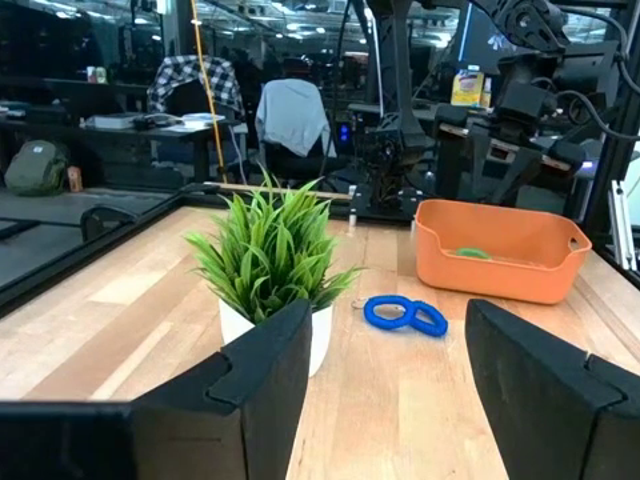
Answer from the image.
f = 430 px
(1) A puck slides from the dark blue spring keychain horizontally toward the left border of the image. Will it go over the image's central vertical line? Format: JSON
Solution: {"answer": "yes"}
(2) Which direction would be a mistaken instruction for sliding from the dark blue spring keychain over to the potted plant in this image, left or right? Format: JSON
Solution: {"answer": "right"}
(3) If a sonar at the camera pinged, whose echo would come back first, the dark blue spring keychain or the potted plant? Format: JSON
Solution: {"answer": "the potted plant"}
(4) Towing the dark blue spring keychain and the potted plant away from the lens together, is the potted plant the trailing one? Format: JSON
Solution: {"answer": "yes"}
